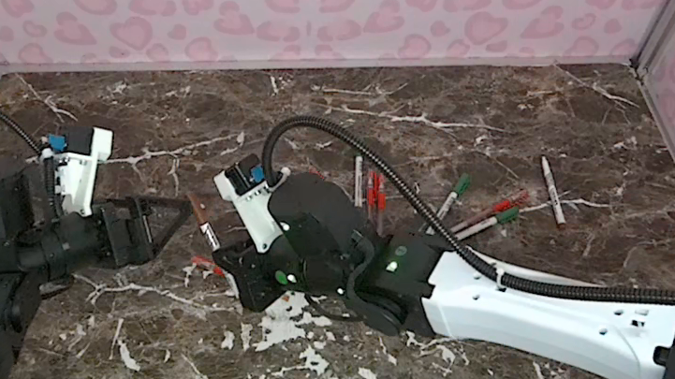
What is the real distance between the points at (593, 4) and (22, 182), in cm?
97.3
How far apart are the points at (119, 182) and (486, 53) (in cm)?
68.2
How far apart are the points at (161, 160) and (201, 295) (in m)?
0.244
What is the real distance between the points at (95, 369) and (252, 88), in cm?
52.6
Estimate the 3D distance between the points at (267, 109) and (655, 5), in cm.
68.0
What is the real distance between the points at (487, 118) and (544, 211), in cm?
19.0
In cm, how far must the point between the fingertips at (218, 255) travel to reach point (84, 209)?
17.6
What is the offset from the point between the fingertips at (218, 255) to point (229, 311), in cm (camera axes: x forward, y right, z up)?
14.7, 0.3, -10.3
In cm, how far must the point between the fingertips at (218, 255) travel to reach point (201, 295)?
18.5
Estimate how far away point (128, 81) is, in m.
1.221
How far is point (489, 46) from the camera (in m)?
1.246
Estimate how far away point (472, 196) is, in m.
1.059
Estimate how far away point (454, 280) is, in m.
0.561
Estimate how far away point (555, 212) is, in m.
1.031
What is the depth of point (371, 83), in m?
1.208
